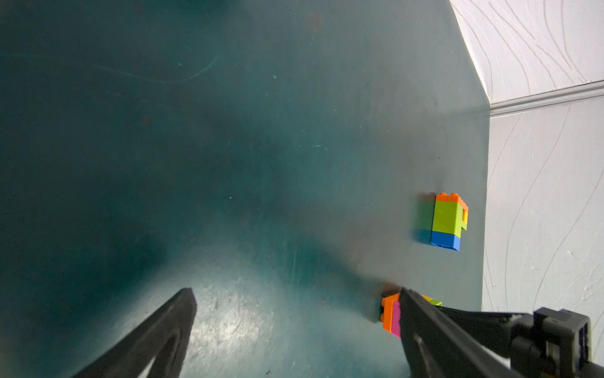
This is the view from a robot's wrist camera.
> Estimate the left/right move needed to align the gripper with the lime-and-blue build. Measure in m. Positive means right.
0.230
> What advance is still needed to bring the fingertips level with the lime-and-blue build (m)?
0.199
